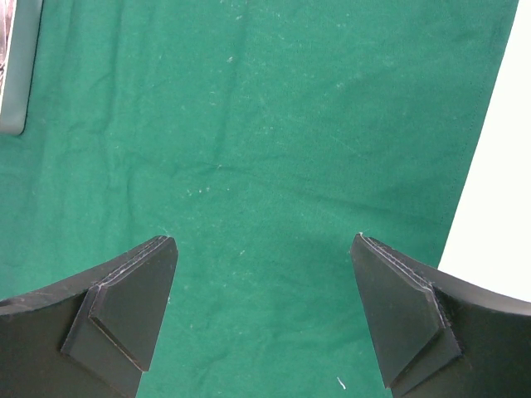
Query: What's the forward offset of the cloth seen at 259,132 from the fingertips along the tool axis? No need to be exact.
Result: Approximately 15 centimetres
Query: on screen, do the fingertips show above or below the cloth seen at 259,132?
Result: Below
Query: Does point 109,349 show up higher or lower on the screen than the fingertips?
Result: Lower
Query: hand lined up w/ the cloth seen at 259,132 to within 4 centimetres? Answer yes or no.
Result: No
